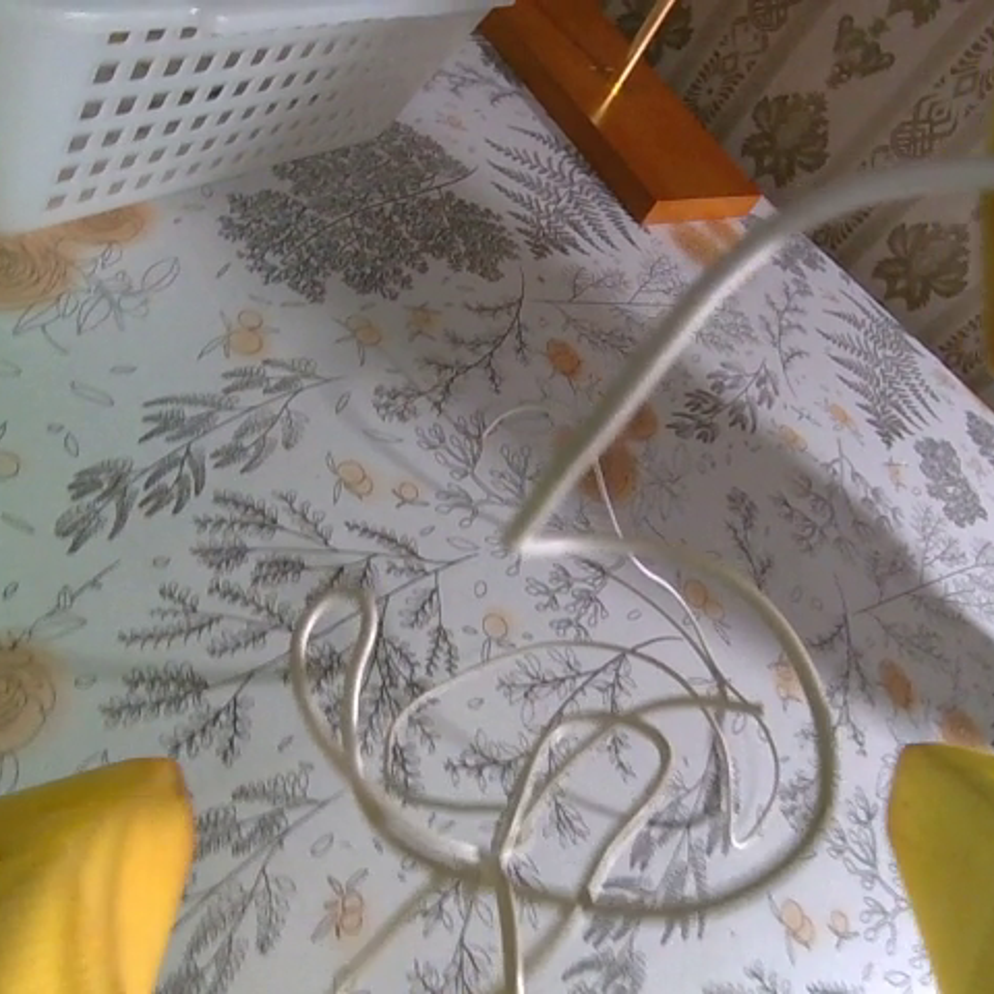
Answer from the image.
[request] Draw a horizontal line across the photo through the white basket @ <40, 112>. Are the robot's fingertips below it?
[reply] Yes.
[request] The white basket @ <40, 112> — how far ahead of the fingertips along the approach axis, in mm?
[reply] Approx. 153 mm.
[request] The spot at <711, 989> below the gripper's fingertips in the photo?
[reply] Yes.
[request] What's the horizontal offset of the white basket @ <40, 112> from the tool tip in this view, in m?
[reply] Something like 0.124 m to the left.
